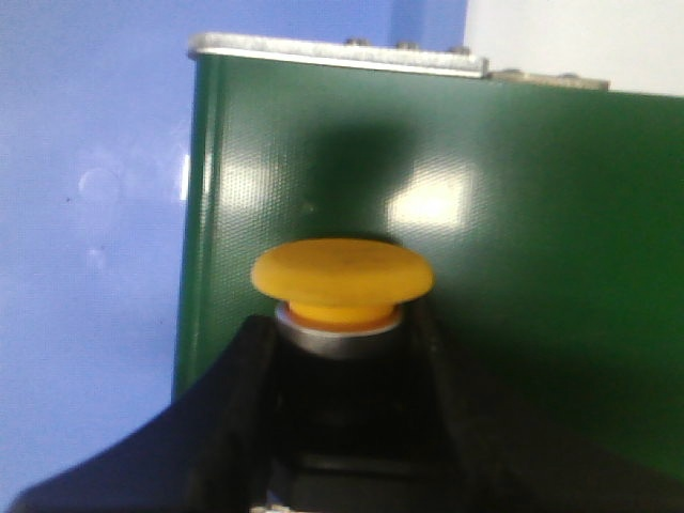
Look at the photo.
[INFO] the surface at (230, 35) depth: 14.6 centimeters
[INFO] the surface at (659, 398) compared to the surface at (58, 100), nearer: the surface at (659, 398)
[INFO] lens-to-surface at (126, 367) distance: 22.0 centimeters
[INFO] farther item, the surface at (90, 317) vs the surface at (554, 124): the surface at (90, 317)
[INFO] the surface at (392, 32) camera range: 19.6 centimeters
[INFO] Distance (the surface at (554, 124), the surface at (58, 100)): 18.8 centimeters
